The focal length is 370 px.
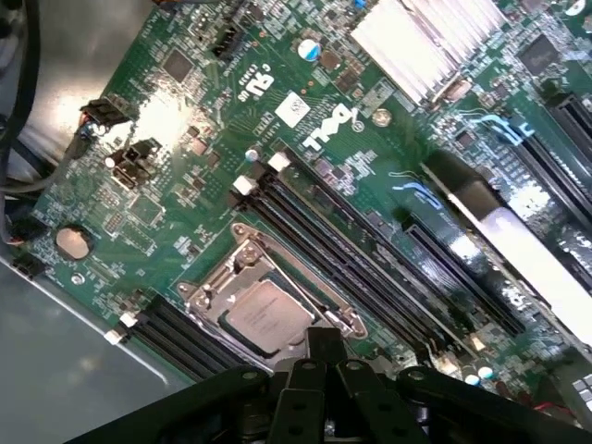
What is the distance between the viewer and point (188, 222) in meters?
0.20

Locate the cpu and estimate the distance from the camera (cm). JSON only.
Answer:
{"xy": [267, 317], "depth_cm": 21.4}

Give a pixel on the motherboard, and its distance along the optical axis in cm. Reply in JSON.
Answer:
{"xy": [305, 156], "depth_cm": 18.1}

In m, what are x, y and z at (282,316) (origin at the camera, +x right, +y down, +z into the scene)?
(-0.008, 0.053, 0.213)

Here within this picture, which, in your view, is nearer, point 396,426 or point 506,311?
point 396,426

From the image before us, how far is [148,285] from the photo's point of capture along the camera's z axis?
226 millimetres

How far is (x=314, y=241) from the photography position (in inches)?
7.66

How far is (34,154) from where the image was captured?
0.21 metres

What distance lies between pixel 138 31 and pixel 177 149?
0.06m

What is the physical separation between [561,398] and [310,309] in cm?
15.0

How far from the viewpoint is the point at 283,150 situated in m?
0.18

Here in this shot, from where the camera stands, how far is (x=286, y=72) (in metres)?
0.17

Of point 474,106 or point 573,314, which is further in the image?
point 474,106

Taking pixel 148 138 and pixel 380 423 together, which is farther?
pixel 148 138

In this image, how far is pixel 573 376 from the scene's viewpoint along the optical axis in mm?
203

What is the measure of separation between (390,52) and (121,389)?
0.24 metres

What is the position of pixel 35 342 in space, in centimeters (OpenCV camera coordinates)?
(-15.2, 6.8, 21.0)

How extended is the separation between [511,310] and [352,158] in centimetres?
12.4

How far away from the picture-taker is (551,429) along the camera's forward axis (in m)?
0.07
